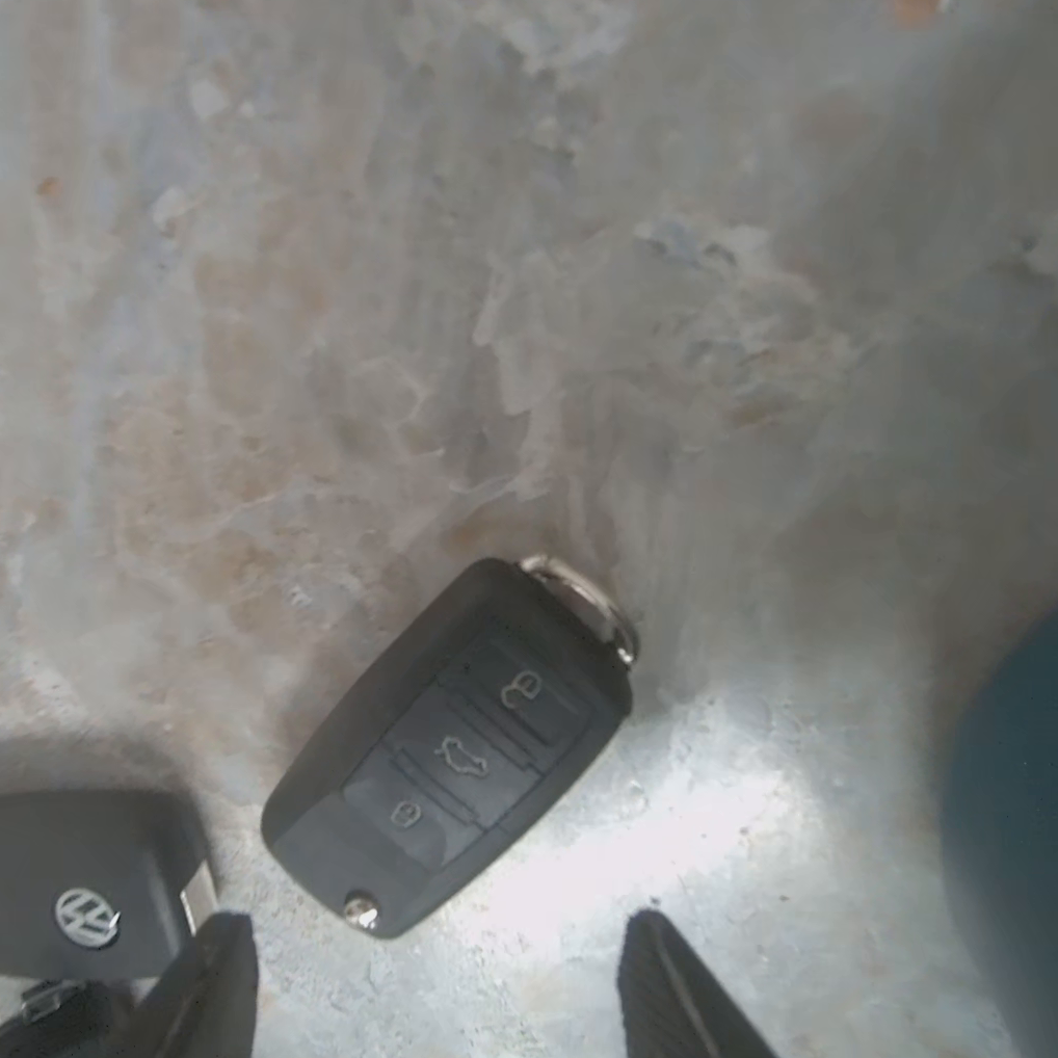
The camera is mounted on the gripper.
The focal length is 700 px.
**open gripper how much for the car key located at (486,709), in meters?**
0.035 m.

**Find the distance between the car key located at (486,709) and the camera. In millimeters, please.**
106 mm.

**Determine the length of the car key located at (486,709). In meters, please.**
0.071 m.

